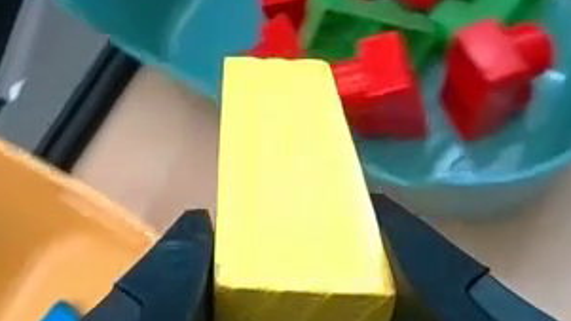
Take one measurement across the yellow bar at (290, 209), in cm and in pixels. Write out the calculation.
Real span ≈ 2.3 cm
Edge pixels: (217, 208), (372, 211)
Span in the image = √((372 - 217)² + (211 - 208)²) = 155 px
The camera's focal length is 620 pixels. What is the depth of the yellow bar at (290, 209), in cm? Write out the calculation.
Depth = focal length × real span / span in the image = 620 × 2.3 / 155 = 9.2 cm
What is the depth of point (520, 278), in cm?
28.9
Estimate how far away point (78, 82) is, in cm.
40.5
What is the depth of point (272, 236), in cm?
8.5
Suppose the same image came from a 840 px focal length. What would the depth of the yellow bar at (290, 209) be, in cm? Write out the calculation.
Depth = focal length × real span / span in the image = 840 × 2.3 / 155 = 12.5 cm
